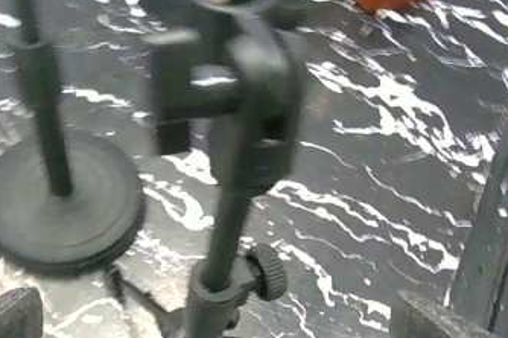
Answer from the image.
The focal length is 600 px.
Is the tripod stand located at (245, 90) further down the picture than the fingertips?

No.

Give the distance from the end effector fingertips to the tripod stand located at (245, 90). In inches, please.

Something like 2.2 in.

